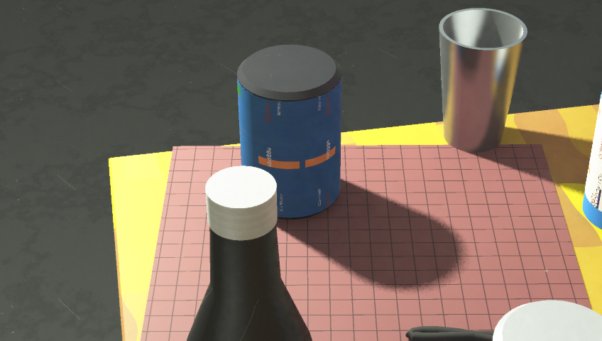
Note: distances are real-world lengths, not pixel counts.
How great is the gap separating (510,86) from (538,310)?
0.328 metres

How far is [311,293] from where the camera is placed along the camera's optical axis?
76.3 centimetres

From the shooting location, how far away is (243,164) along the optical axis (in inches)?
32.43

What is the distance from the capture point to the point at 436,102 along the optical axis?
2317 millimetres

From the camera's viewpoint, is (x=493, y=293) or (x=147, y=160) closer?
(x=493, y=293)

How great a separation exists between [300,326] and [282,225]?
0.308 m

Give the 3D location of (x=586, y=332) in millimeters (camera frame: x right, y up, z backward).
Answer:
(141, -80, -557)

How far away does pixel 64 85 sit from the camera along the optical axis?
2.385 m

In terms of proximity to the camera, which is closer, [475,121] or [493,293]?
[493,293]

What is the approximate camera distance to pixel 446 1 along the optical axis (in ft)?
8.811

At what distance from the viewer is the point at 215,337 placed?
1.645 feet

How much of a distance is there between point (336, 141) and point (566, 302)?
0.274 meters

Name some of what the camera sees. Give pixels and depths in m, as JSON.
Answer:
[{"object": "cup", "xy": [478, 74], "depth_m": 0.847}]

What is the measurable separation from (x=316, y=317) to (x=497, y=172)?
0.711ft

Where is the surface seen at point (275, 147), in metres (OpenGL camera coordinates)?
(-0.018, 0.016, -0.789)

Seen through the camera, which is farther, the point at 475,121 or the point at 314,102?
the point at 475,121

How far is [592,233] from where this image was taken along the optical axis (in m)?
0.815

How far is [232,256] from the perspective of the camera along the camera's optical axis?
47.8cm
